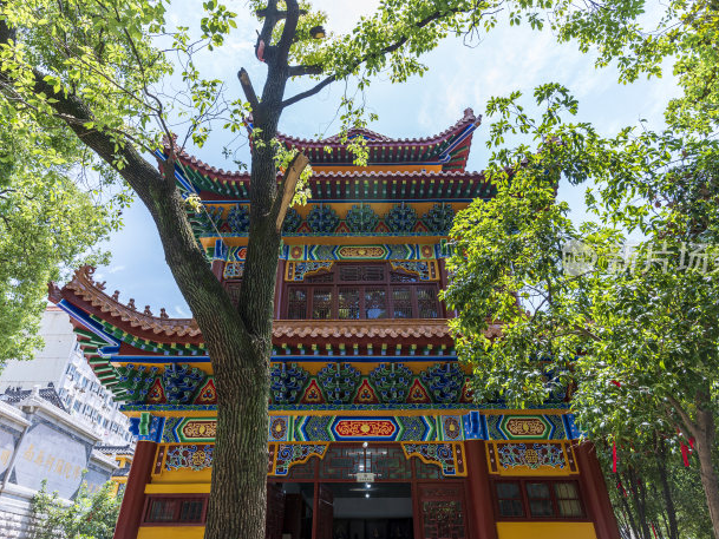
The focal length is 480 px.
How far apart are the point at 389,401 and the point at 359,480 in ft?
4.31

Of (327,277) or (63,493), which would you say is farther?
(63,493)

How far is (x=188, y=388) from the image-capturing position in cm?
810

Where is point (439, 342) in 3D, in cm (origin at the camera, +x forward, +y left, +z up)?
(743, -123, -111)

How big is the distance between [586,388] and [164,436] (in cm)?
648

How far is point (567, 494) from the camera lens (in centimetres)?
781

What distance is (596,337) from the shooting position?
20.5 ft

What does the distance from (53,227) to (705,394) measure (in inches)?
552

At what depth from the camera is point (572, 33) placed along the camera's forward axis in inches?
262

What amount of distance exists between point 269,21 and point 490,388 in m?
5.47

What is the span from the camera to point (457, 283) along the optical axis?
21.2ft

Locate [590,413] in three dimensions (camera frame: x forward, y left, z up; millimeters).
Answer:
(5395, -2548, -1582)

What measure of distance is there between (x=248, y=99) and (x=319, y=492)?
6.29m

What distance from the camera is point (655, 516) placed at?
15459 mm

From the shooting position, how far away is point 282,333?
24.1 feet

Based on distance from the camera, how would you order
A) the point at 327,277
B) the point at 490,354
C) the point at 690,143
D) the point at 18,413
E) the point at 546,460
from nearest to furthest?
the point at 690,143, the point at 490,354, the point at 546,460, the point at 327,277, the point at 18,413

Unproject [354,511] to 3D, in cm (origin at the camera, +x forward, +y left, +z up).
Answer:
(1405, 14, -695)

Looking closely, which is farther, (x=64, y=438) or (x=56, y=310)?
(x=56, y=310)

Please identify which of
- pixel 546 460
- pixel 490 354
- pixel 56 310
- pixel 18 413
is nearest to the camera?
pixel 490 354

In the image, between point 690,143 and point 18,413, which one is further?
point 18,413

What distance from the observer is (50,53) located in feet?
27.0

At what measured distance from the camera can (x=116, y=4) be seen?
14.1 feet

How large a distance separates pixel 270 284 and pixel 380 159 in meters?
7.60
